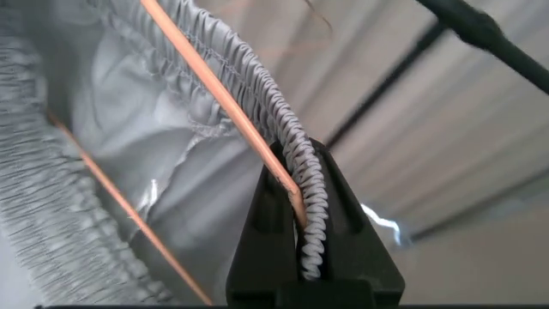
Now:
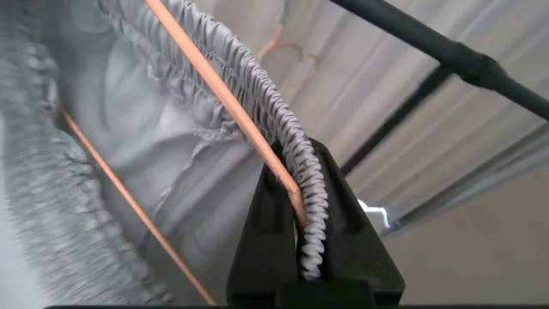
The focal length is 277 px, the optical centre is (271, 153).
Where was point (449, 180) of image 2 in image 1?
[471, 202]
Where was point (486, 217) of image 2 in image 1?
[504, 241]
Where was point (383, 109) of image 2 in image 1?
[407, 113]
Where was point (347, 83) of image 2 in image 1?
[373, 81]
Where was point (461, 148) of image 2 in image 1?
[487, 167]
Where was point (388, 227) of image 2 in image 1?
[399, 243]
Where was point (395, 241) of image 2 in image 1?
[404, 256]
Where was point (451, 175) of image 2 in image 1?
[473, 197]
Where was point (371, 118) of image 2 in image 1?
[393, 122]
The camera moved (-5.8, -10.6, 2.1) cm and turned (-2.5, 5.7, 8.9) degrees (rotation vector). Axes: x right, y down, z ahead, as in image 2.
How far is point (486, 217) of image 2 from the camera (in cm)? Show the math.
In image 1: (504, 241)
Lens distortion: too large to triangulate
Estimated depth ≈ 110.4 cm
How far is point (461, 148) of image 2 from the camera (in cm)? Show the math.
In image 1: (487, 167)
Lens distortion: small
Corrected for the turn = (487, 167) rotated by (2.5, -5.7, -8.9) degrees = (445, 125)
Parallax in y = 125 − 148 = -23 px
Pixels from centre = 125 − 153 = -28 px
Depth = (focal length × move down − pixels from centre × move ahead) ÷ parallax = (277 × (-10.6) − (-28) × 2.1) ÷ (-23) = (-2936.2 − (-58.8)) ÷ (-23) = -2877.4 ÷ (-23) = 125.1 cm
